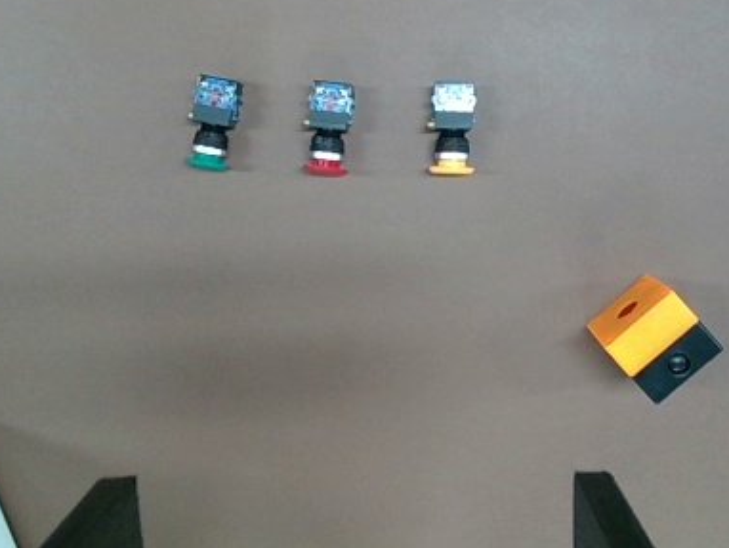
Query: How far from the camera would you say the surface at (439, 186) is? In centimeters, please. A rough figure will do. Use a full sentence.
Result: From the lens, the surface at (439, 186) is about 65 cm away.
Query: Is the surface at (84, 109) less than 98 cm away from where the picture was taken?
Result: Yes
Query: How far off is the surface at (296, 424) from the surface at (712, 104)? In centimeters, please. A rough figure will do. Use a full sentence.
Result: As the crow flies, the surface at (712, 104) to the surface at (296, 424) is 47 cm.
Query: Estimate depth: the surface at (130, 29). In centimeters, please. A rough figure will do. Use a full sentence.
Result: The depth at the surface at (130, 29) is 65 cm.
